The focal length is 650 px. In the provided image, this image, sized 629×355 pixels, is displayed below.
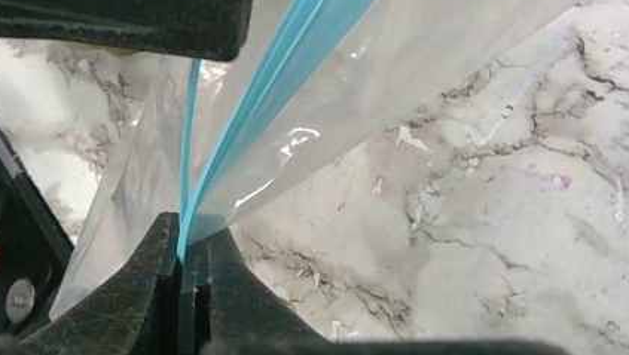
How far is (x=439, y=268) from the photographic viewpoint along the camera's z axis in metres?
0.275

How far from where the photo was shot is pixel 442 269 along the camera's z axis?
0.901ft

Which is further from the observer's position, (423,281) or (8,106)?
(8,106)

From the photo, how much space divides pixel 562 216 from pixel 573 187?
11 millimetres

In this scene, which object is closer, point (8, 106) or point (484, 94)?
point (484, 94)

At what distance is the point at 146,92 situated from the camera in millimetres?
407

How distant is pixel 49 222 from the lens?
0.423 meters

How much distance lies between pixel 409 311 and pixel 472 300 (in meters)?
0.026

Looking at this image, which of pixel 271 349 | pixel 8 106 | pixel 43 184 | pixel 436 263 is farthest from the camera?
pixel 8 106

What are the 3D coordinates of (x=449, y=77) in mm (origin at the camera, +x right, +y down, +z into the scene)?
(59, -44, 295)

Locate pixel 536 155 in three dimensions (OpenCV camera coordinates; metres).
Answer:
(0.086, -0.009, 0.268)

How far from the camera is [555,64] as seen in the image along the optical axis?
27.4 cm

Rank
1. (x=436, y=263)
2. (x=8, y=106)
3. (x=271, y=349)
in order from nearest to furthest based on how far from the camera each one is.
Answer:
(x=271, y=349)
(x=436, y=263)
(x=8, y=106)

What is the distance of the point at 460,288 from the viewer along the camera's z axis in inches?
10.58

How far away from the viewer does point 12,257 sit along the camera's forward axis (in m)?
0.427

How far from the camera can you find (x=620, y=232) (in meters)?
0.245

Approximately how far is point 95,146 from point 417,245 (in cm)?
24.0

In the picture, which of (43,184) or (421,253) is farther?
(43,184)

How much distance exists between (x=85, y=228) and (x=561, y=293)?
0.279 m

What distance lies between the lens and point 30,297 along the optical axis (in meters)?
0.405

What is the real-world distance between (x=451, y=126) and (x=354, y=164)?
0.047 metres

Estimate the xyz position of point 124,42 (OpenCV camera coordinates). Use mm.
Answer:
(-30, -21, 97)

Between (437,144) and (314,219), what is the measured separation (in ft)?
0.221
